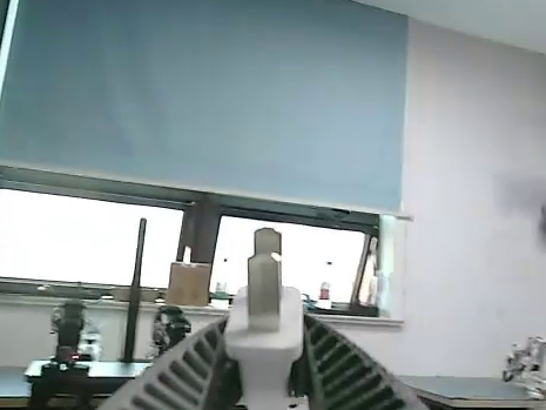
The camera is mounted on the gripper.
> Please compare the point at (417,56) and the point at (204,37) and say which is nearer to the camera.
point at (204,37)
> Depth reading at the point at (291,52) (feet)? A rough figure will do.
7
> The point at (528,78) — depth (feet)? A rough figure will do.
8
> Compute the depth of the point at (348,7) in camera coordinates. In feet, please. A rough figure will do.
7
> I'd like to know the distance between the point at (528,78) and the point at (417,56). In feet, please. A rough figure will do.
2
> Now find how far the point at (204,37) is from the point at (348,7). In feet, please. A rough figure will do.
2
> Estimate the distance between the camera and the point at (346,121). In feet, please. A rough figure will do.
7
